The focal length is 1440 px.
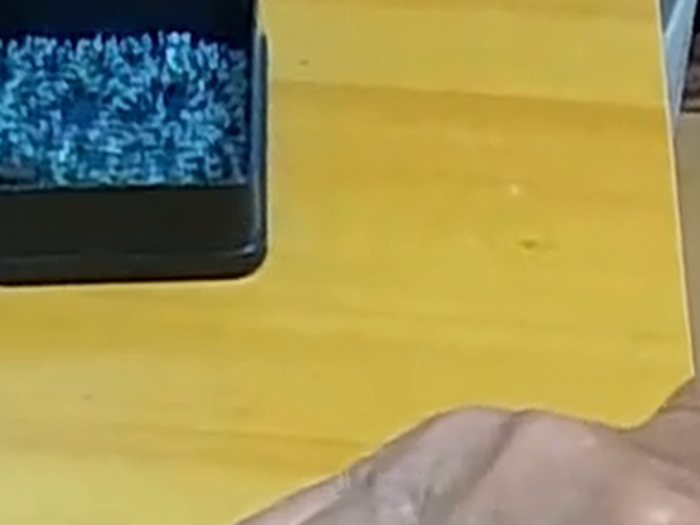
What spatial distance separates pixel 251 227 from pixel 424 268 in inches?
1.95

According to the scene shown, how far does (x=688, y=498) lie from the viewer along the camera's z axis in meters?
0.22

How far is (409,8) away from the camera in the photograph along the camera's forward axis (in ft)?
1.62

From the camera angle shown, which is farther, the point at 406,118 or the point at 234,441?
the point at 406,118

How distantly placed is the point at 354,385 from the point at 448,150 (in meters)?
0.10

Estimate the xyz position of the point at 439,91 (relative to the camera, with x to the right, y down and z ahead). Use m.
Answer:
(0.029, -0.055, 0.457)

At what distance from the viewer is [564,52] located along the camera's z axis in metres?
0.47

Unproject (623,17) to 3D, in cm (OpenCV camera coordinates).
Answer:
(9.3, -8.4, 48.5)

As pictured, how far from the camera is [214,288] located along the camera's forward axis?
39.3 cm

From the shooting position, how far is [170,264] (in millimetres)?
391

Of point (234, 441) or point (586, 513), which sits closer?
point (586, 513)

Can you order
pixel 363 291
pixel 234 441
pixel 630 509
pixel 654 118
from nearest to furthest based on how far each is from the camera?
pixel 630 509 → pixel 234 441 → pixel 363 291 → pixel 654 118

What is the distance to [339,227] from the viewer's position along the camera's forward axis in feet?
1.35

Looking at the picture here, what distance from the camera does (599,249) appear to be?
0.40m

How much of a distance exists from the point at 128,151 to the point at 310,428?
113 mm

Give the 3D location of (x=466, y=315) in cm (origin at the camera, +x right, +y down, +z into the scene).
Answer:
(3.1, 1.4, 38.6)

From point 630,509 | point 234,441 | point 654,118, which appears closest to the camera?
point 630,509

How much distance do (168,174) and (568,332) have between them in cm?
12.5

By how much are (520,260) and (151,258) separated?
0.331 ft

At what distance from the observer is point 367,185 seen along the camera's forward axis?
1.395ft

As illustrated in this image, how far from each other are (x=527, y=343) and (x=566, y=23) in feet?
0.49

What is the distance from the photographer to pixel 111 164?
421 mm
